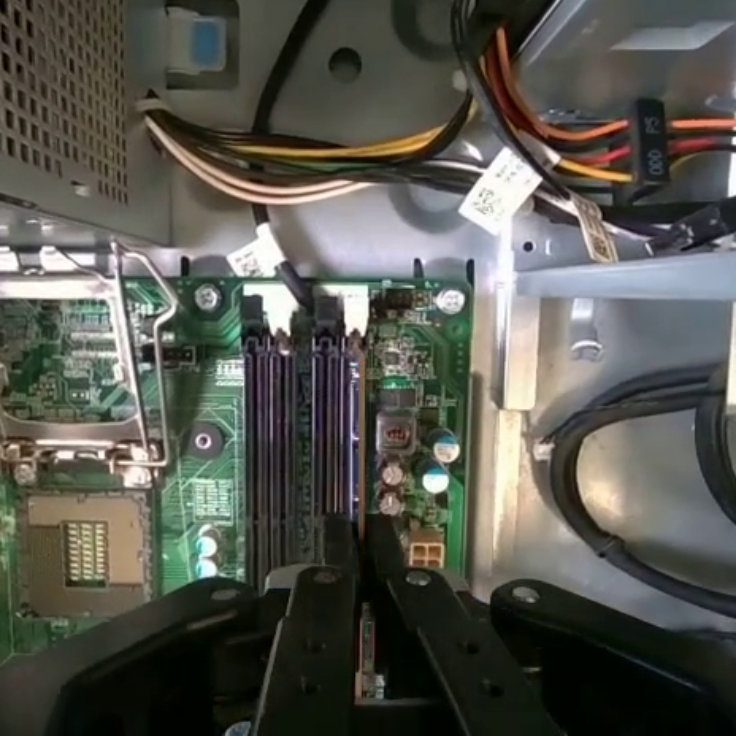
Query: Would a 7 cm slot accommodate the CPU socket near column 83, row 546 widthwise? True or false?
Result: True
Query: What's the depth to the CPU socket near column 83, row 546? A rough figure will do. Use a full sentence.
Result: Seen from the camera, the CPU socket near column 83, row 546 lies at a depth of 8 in.
